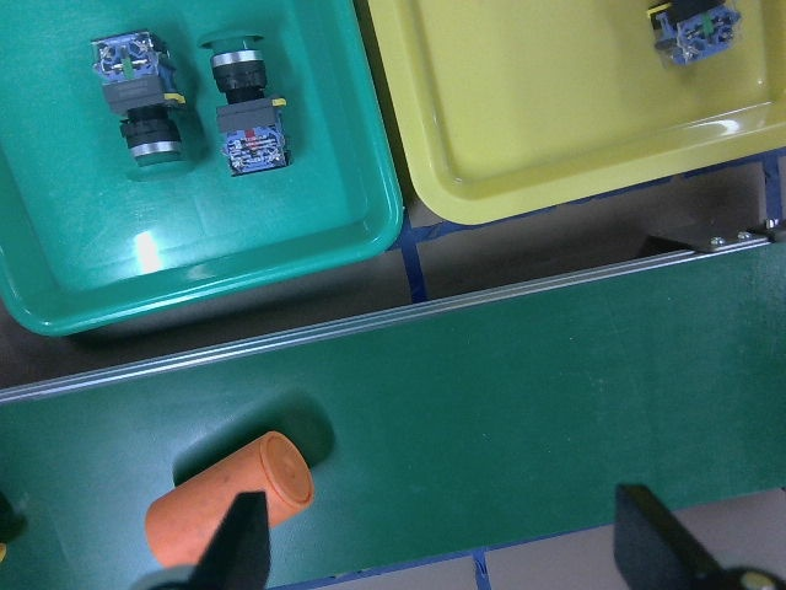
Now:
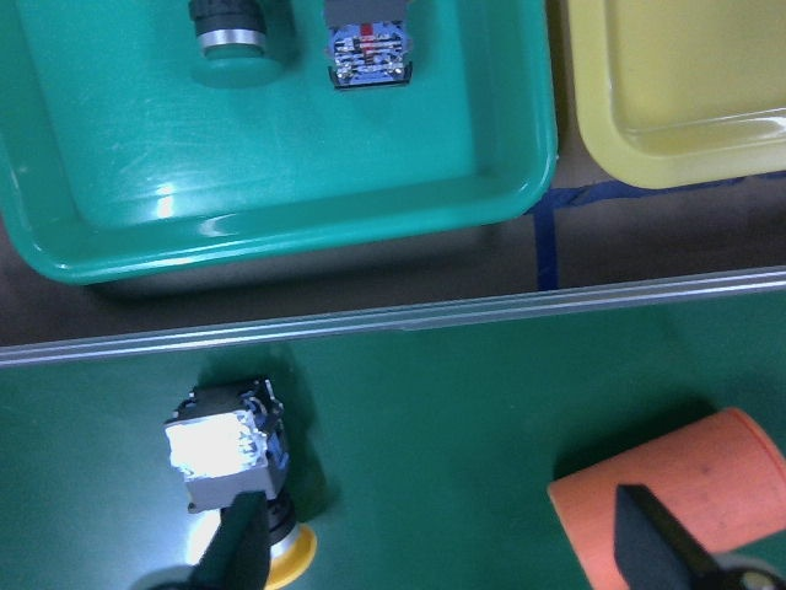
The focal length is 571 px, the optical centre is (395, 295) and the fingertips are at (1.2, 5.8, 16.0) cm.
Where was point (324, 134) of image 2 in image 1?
[235, 205]
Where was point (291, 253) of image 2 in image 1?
[220, 296]
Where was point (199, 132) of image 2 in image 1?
[141, 212]
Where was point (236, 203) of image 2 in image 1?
[175, 262]
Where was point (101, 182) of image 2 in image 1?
[71, 257]
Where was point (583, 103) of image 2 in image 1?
[413, 169]
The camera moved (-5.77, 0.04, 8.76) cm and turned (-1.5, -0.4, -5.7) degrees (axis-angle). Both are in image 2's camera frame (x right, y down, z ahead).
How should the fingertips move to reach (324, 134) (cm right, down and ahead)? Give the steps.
Same point in image 1: (235, 205)
Lens distortion: small
Corrected for the turn = (235, 205) rotated by (1.5, 0.4, 5.7) degrees = (249, 174)
Disparity in x = 249 − 324 = -75 px
Pixels from centre = 249 − 395 = -146 px
Depth = (focal length × move right − pixels from centre × move ahead) ÷ disparity = (571 × (-5.77) − (-146) × 8.76) ÷ (-75) = (-3294.67 − (-1278.96)) ÷ (-75) = -2015.71 ÷ (-75) = 26.9 cm
Right of the camera = (x − centre x) × depth ÷ focal length = (324 − 395) × 26.9 ÷ 571 = -3.3 cm
Down from the camera = (y − centre y) × depth ÷ focal length = (134 − 295) × 26.9 ÷ 571 = -7.6 cm
Offset = (right, down, depth) − fingertips = (-3.3, -7.6, 26.9) − (1.2, 5.8, 16.0) = (-4.5, -13.4, 10.9) cm
If I closed now, would that point be between the fingertips? no
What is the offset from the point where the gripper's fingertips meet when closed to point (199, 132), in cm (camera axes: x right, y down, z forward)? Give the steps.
Same point in image 1: (141, 212)
Lens distortion: small
Corrected for the turn = (141, 212) rotated by (1.5, 0.4, 5.7) degrees = (155, 172)
Disparity in x = 155 − 199 = -44 px
Pixels from centre = 155 − 395 = -240 px
Depth = (focal length × move right − pixels from centre × move ahead) ÷ disparity = (571 × (-5.77) − (-240) × 8.76) ÷ (-44) = (-3294.67 − (-2102.4)) ÷ (-44) = -1192.27 ÷ (-44) = 27.1 cm
Right of the camera = (x − centre x) × depth ÷ focal length = (199 − 395) × 27.1 ÷ 571 = -9.3 cm
Down from the camera = (y − centre y) × depth ÷ focal length = (132 − 295) × 27.1 ÷ 571 = -7.7 cm
Offset = (right, down, depth) − fingertips = (-9.3, -7.7, 27.1) − (1.2, 5.8, 16.0) = (-10.5, -13.5, 11.1) cm
If I closed now, would that point be between the fingertips? no
